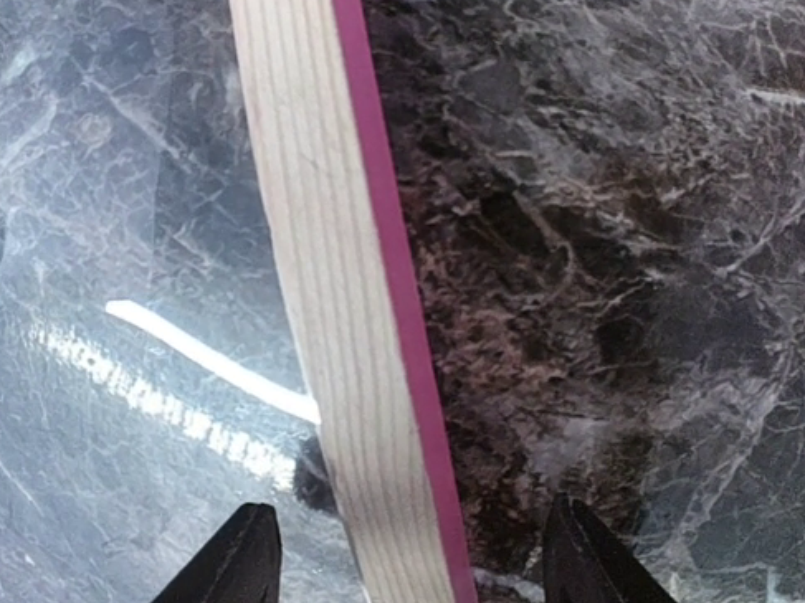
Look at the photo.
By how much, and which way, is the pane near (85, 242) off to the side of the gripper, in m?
0.069 meters to the left, more or less.
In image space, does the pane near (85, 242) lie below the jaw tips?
No.
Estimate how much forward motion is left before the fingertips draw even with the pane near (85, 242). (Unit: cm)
Roughly 3.4 centimeters ahead of the tips.
